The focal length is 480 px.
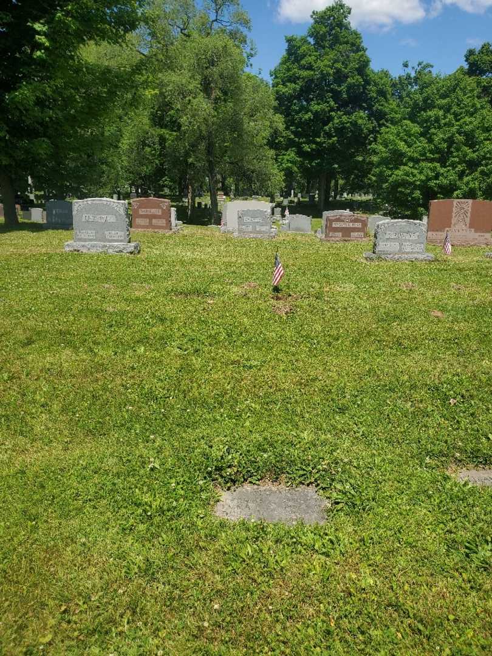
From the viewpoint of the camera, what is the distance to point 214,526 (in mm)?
4410

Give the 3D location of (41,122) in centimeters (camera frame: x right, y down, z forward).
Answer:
(-931, -936, 2188)

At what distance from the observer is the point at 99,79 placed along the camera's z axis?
22562mm

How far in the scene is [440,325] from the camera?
31.7 ft

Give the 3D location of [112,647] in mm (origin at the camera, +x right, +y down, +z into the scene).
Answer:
(-930, 2227, 3352)

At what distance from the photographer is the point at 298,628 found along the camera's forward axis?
3.47 m

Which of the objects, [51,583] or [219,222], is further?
[219,222]

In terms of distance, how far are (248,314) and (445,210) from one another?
15.6 metres

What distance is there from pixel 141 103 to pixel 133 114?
8754mm

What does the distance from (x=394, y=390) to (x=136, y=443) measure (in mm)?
3706

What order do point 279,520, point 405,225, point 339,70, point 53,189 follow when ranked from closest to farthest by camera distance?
1. point 279,520
2. point 405,225
3. point 53,189
4. point 339,70

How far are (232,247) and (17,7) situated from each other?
1298 centimetres

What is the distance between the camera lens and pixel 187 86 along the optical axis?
31.5 meters

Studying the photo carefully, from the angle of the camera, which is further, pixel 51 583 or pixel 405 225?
pixel 405 225

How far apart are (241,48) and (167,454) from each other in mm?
35722

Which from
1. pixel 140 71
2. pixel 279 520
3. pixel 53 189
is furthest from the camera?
pixel 53 189

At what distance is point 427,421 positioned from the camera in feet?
20.1

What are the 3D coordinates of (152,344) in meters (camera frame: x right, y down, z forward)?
(-1.63, 0.28, 8.38)

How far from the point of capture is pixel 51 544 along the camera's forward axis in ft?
13.6

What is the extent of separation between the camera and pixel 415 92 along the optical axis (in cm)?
3731

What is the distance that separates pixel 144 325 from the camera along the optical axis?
9133 millimetres

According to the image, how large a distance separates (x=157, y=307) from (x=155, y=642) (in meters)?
7.40

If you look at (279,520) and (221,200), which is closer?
(279,520)
